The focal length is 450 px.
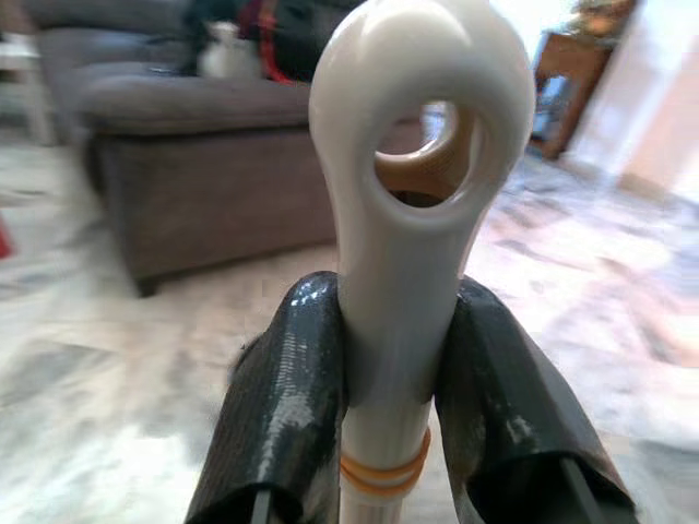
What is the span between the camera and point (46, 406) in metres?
0.85

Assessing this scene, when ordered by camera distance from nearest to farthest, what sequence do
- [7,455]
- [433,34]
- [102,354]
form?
[433,34] → [7,455] → [102,354]

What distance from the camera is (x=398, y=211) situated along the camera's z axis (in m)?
0.06

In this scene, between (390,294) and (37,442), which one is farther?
(37,442)

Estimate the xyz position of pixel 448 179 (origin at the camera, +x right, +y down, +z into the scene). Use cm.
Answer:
(1.4, -1.2, 6.8)

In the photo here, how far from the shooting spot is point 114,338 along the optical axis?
999mm

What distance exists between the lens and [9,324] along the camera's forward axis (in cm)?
98.4

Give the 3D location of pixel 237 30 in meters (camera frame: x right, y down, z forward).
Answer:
(-0.283, -0.555, 1.062)

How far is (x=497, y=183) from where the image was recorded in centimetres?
6.5

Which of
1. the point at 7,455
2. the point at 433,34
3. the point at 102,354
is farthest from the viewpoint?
the point at 102,354

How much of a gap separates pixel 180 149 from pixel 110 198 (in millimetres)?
209

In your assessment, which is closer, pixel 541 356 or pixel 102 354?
pixel 541 356

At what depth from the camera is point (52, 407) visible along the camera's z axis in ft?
2.80

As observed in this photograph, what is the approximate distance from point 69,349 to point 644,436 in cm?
131.3

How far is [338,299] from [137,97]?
0.91 meters

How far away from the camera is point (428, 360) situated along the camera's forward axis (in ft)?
0.27

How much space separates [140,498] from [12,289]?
65.3 cm

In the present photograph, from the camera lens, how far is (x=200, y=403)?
35.51 inches

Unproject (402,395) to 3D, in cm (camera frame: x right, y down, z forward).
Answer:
(0.9, 2.6, 8.5)

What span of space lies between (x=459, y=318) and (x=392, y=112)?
0.125ft

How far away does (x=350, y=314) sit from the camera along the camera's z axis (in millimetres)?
75

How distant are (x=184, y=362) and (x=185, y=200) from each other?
14.08 inches

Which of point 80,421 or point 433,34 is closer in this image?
point 433,34
